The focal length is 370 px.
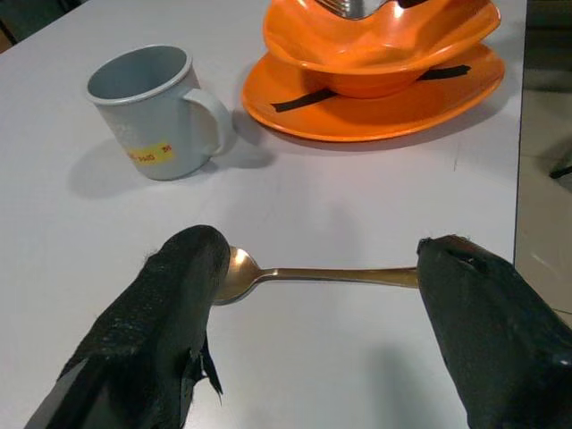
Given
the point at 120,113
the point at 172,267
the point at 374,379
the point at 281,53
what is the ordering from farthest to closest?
1. the point at 281,53
2. the point at 120,113
3. the point at 374,379
4. the point at 172,267

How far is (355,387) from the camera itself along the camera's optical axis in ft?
0.590

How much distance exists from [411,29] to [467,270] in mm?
345

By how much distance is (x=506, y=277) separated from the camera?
7.2cm

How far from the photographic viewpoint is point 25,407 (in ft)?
0.670

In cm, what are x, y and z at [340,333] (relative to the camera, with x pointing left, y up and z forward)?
(-2.9, -6.4, 19.8)

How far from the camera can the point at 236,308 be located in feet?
0.721

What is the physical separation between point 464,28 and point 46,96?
0.463 meters

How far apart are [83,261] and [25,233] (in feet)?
0.234

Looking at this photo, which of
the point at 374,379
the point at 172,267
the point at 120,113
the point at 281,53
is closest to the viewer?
the point at 172,267

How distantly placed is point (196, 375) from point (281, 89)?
0.314 metres

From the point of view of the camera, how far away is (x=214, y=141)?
29.0 cm

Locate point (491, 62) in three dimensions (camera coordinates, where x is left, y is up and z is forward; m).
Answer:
(-0.174, 0.131, 0.308)

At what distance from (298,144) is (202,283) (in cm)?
23.7

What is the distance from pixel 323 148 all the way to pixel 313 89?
0.084 metres

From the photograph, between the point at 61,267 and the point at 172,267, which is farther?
the point at 61,267

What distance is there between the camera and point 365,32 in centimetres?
36.5

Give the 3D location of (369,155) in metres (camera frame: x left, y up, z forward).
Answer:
(-0.063, 0.046, 0.280)

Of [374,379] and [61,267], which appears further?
[61,267]

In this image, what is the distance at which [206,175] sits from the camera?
0.983 feet

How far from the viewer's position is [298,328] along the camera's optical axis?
205mm

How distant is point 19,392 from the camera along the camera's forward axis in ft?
0.691
